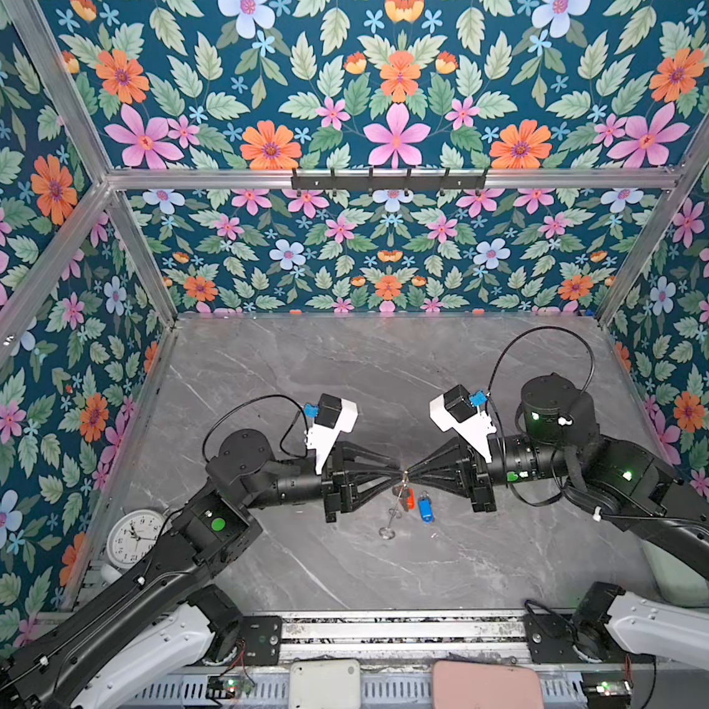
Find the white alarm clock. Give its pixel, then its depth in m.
(134, 532), 0.831 m
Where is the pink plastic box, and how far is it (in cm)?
(451, 681), 70.2 cm
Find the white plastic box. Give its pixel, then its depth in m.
(309, 681), 0.705 m
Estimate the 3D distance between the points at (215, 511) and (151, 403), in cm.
63.5
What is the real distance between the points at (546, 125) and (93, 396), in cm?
106.7
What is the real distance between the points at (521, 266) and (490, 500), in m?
0.787
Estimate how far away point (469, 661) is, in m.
0.735
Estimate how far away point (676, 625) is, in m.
0.565
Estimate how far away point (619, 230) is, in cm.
107.4
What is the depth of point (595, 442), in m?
0.509
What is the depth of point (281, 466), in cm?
50.7
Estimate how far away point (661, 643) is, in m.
0.575
